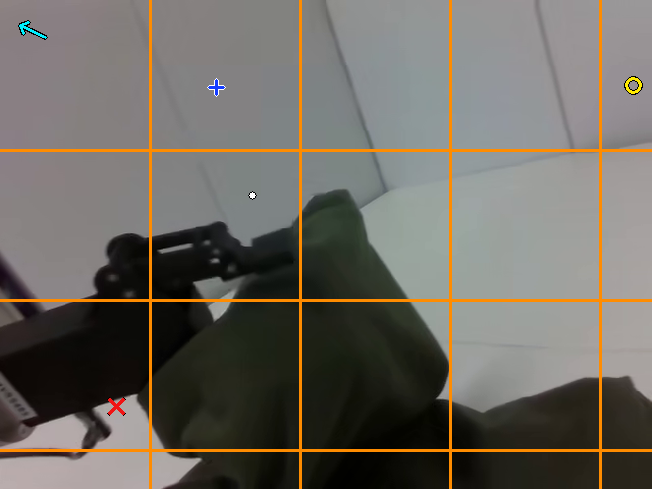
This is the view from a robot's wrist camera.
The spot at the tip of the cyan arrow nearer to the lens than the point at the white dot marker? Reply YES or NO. YES
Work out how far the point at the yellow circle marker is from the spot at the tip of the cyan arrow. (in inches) 34.3 in
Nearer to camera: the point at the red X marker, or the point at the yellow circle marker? the point at the red X marker
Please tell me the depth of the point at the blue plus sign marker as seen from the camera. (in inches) 41.1 in
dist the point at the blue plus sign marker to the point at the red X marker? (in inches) 22.0 in
